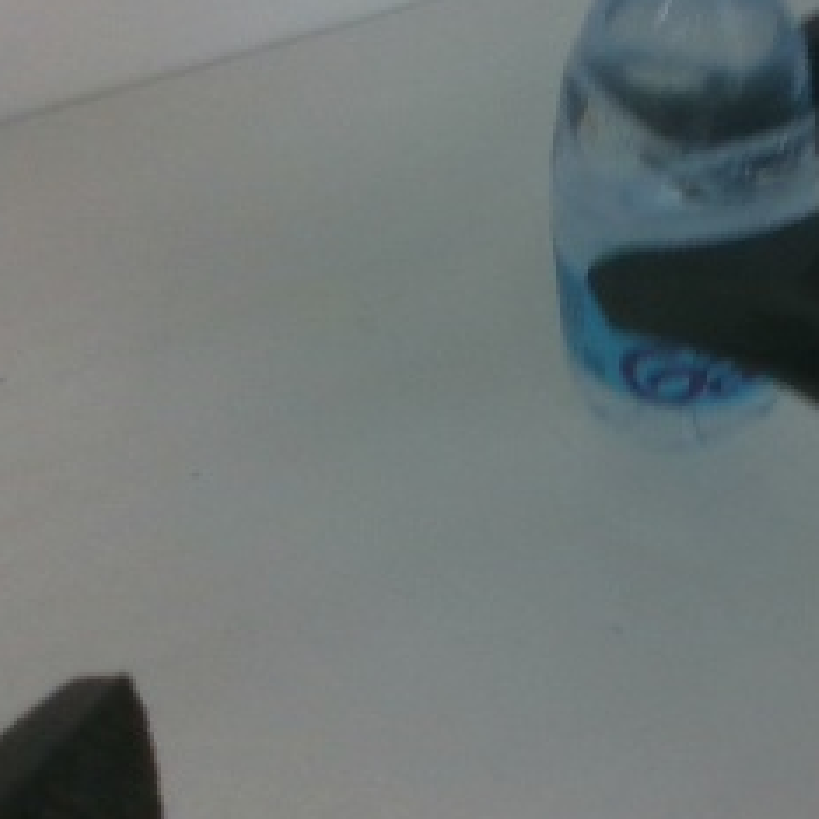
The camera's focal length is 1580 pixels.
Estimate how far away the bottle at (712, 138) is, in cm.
37.2
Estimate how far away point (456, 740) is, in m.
0.410
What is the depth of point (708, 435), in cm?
42.8
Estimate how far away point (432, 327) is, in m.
0.507
